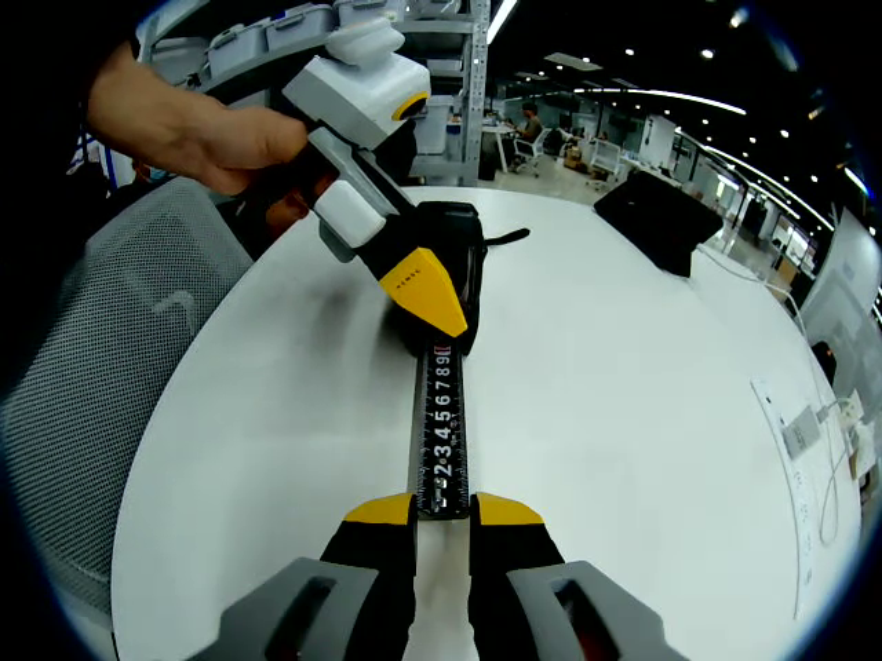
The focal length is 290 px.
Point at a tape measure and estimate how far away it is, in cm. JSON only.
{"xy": [443, 462], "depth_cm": 12.2}
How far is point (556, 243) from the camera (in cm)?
33.8
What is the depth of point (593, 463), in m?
0.15
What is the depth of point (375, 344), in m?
0.20
